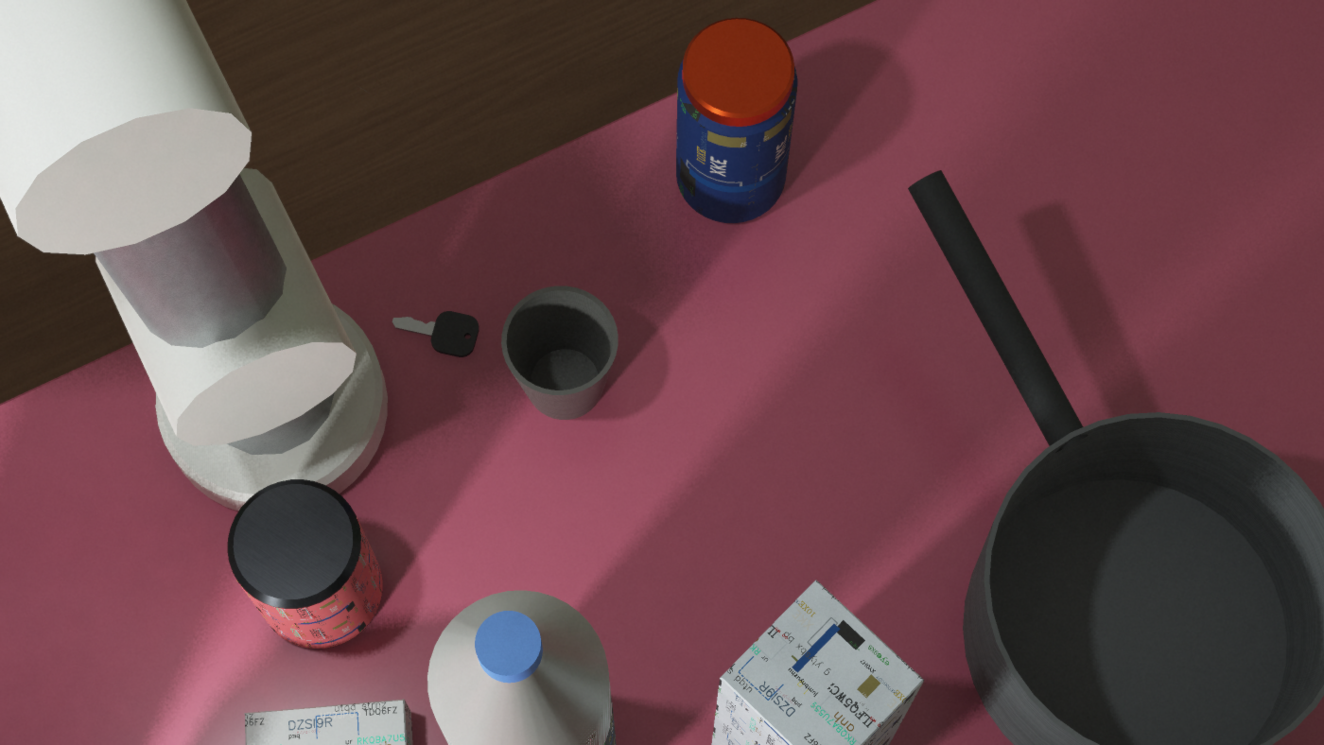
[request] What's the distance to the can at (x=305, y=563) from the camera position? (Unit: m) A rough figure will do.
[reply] Approximately 1.2 metres
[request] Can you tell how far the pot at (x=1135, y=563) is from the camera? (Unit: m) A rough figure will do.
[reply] Approximately 1.3 metres
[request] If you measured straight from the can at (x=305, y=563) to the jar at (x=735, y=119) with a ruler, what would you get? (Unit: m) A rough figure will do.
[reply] Approximately 0.3 metres
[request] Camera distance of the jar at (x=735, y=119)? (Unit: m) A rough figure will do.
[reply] Approximately 1.3 metres
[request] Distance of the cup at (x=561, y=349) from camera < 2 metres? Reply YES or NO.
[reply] YES
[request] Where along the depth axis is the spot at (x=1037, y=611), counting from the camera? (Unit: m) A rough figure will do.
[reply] Approximately 1.3 metres
